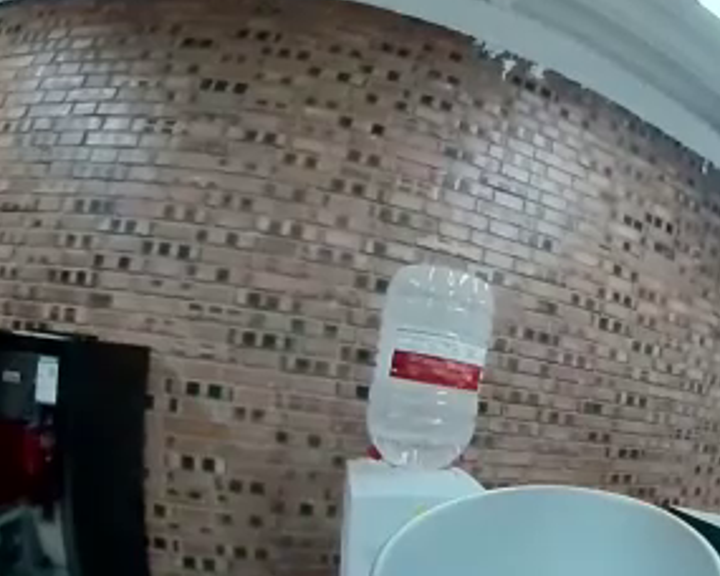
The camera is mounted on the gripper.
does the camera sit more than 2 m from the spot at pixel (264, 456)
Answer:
no
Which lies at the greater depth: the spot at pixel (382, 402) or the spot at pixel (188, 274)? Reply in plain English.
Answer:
The spot at pixel (188, 274).
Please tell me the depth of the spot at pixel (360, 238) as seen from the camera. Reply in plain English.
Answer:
I'd estimate 1.34 m.
